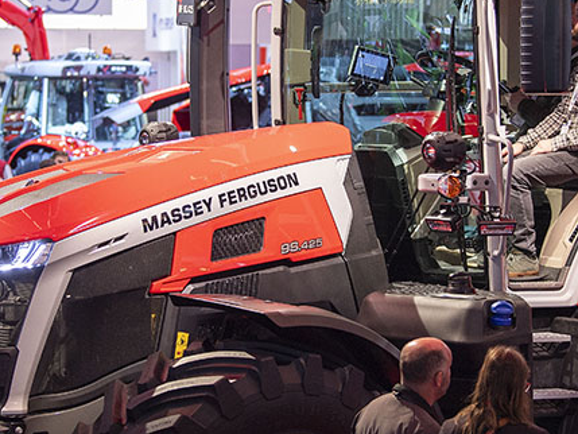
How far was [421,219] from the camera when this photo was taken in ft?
21.2

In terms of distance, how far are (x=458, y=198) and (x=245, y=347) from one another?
1005 mm

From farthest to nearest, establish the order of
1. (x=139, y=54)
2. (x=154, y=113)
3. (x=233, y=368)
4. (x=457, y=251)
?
1. (x=139, y=54)
2. (x=154, y=113)
3. (x=457, y=251)
4. (x=233, y=368)

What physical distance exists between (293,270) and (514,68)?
121 cm

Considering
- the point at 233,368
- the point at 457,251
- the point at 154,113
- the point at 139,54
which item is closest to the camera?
the point at 233,368

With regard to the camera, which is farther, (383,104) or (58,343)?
(383,104)

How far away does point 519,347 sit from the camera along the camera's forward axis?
6.08 meters

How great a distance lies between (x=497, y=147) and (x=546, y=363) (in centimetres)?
96

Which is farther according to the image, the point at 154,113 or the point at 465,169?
the point at 154,113

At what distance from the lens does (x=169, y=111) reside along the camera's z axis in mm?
21345

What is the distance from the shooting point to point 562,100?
6.71m

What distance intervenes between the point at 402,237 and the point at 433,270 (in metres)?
0.18

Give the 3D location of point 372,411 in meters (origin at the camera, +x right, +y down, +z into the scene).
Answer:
(0.27, 0.62, 5.11)

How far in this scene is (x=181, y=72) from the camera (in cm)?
2440

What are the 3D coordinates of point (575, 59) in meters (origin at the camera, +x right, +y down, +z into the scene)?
(1.19, -0.65, 6.61)

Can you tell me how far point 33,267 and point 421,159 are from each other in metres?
1.71

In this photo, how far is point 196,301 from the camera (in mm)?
5650

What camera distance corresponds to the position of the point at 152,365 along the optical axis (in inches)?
214

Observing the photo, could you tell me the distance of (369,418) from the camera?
16.7 ft

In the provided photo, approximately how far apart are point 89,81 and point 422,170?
53.8ft

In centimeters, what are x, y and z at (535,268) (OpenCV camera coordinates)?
(100, 21, 650)

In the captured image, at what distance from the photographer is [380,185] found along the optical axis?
648 cm
